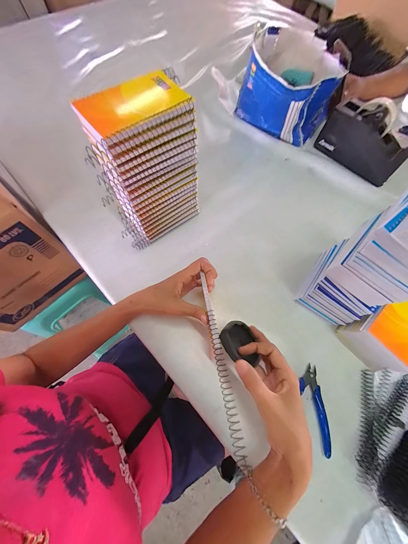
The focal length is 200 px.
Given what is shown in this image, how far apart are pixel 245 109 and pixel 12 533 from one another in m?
0.773

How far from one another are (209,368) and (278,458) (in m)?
0.142

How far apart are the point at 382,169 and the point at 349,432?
553mm

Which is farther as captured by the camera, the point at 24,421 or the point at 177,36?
the point at 177,36

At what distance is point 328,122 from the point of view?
499 mm

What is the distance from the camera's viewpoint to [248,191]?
496 mm

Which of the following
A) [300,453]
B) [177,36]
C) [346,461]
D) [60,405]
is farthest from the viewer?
[177,36]

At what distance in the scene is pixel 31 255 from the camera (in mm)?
458

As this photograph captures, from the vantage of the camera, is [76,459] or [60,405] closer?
[76,459]

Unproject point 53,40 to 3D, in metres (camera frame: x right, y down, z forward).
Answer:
(-0.456, -0.696, 0.674)

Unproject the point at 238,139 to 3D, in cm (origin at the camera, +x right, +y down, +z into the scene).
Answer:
(9.0, -34.4, 55.7)

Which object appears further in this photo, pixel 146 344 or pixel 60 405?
pixel 146 344

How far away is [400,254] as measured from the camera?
21.4cm

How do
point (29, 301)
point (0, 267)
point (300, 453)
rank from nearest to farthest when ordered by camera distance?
point (300, 453) → point (0, 267) → point (29, 301)

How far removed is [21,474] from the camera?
0.162m

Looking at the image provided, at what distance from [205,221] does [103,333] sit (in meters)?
0.295

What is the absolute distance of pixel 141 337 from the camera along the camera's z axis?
1.110 feet

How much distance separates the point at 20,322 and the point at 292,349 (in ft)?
2.265

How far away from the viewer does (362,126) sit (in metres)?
0.468

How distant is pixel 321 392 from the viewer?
31.4cm

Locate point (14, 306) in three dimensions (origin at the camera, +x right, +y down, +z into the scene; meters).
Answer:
(-0.474, 0.089, 0.501)

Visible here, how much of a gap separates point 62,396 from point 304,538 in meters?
0.375

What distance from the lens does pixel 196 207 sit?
44.0 cm
